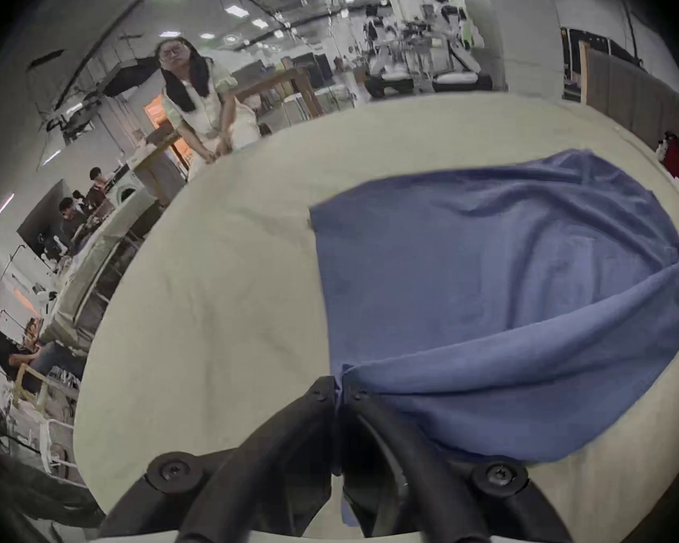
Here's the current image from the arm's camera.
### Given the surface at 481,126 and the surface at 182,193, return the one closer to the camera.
the surface at 481,126

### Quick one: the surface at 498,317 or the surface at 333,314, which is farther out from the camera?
the surface at 333,314

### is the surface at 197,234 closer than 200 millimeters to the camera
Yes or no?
no

